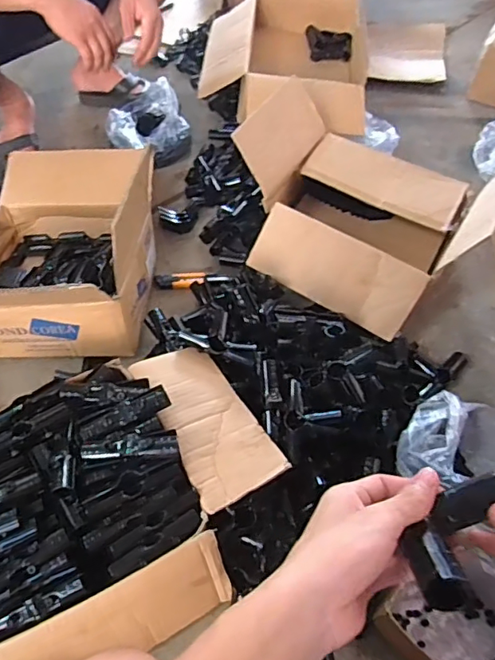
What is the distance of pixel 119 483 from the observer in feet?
2.192

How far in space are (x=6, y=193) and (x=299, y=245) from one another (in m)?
0.598

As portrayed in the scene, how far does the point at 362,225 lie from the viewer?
1180mm

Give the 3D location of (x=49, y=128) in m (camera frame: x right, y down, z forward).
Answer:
(-0.529, -0.533, 1.367)

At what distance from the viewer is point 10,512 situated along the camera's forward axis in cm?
62.3

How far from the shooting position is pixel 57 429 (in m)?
0.705

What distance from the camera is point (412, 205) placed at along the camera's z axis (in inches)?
42.35

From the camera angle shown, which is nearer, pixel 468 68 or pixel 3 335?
pixel 3 335

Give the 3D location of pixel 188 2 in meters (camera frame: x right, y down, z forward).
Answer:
(-0.203, -1.098, 1.791)

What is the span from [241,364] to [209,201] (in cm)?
50.6

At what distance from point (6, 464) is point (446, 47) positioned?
1.786 m

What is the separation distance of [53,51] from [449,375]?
148.8cm

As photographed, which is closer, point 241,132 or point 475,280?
point 241,132

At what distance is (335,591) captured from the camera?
30.7 centimetres

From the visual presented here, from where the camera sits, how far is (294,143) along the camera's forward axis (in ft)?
3.610

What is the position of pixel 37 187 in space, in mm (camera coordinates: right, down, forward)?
(-439, -295, 1064)

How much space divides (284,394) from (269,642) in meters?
0.526

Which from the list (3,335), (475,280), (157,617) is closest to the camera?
(157,617)

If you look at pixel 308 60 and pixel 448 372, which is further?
pixel 308 60

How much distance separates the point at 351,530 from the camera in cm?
31.7

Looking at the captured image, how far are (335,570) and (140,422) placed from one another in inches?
18.14

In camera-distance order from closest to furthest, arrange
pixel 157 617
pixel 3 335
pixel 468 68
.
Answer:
pixel 157 617, pixel 3 335, pixel 468 68

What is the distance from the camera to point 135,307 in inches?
35.66
